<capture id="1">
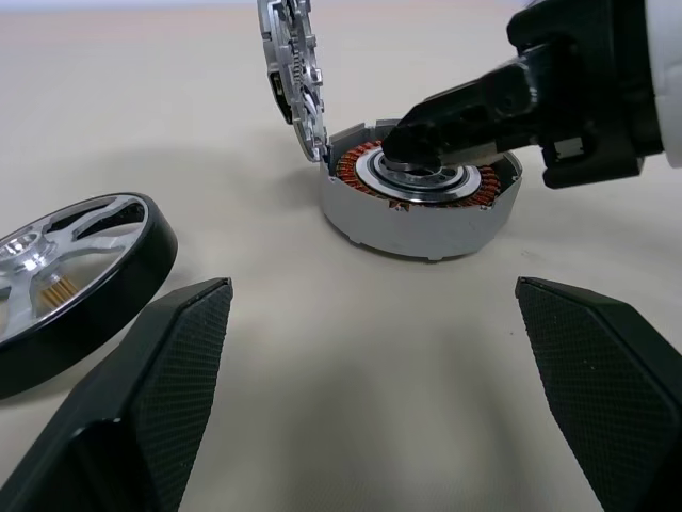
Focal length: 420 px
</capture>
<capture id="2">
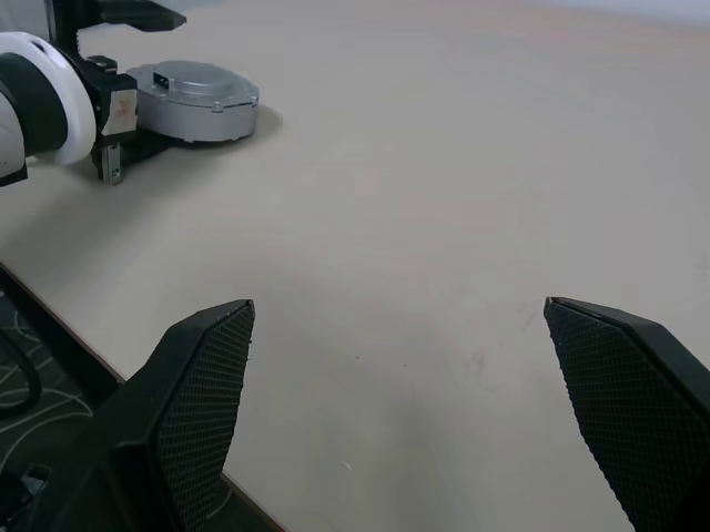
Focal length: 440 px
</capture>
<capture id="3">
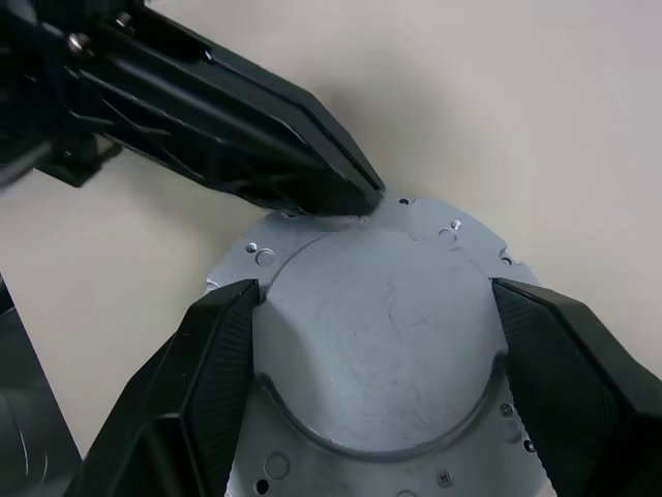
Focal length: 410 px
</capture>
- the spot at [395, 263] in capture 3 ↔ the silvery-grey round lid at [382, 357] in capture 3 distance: 2.3 centimetres.
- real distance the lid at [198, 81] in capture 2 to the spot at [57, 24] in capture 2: 8.2 centimetres.
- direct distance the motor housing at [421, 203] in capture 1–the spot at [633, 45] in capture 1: 8.6 centimetres.
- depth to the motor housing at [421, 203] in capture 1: 17.4 centimetres.
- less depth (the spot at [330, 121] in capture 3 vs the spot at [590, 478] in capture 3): The spot at [590, 478] in capture 3.
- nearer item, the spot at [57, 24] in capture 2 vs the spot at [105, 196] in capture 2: The spot at [57, 24] in capture 2.
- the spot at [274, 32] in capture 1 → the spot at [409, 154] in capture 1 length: 7.2 centimetres.
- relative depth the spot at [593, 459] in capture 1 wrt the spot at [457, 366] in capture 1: -6.2 centimetres.
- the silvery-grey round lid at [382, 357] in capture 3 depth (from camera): 8.7 centimetres.
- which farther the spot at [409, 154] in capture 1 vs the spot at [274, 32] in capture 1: The spot at [409, 154] in capture 1.
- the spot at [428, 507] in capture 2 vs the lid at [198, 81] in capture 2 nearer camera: The spot at [428, 507] in capture 2.
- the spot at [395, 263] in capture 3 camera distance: 9.9 centimetres.
